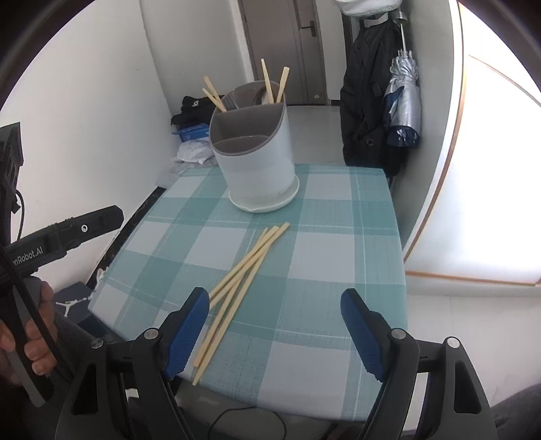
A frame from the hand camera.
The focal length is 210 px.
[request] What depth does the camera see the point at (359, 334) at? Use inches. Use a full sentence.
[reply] The estimated depth of the point at (359, 334) from the camera is 3.2 in.
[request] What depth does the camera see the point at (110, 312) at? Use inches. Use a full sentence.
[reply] The estimated depth of the point at (110, 312) from the camera is 8.5 in.
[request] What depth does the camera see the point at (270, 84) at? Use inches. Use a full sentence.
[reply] The estimated depth of the point at (270, 84) from the camera is 9.7 in.
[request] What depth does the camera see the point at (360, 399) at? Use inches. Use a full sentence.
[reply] The estimated depth of the point at (360, 399) from the camera is 5.1 in.
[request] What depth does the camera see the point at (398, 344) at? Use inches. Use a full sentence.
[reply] The estimated depth of the point at (398, 344) from the camera is 2.4 in.
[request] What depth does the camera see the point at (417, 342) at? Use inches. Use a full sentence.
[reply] The estimated depth of the point at (417, 342) from the camera is 2.4 in.
